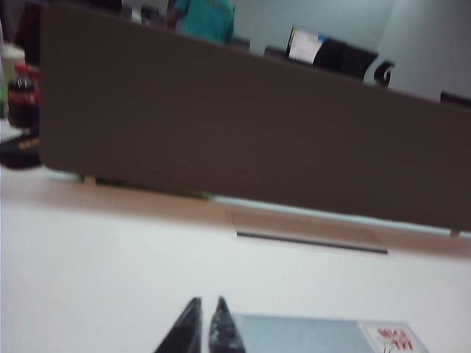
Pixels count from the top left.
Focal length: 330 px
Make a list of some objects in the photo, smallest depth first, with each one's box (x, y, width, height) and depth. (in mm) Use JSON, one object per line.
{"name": "dark desk divider panel", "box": [40, 6, 431, 223], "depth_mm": 667}
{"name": "black headphones", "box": [374, 61, 21, 26], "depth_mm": 2446}
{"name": "computer monitor", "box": [286, 27, 40, 38], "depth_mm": 3378}

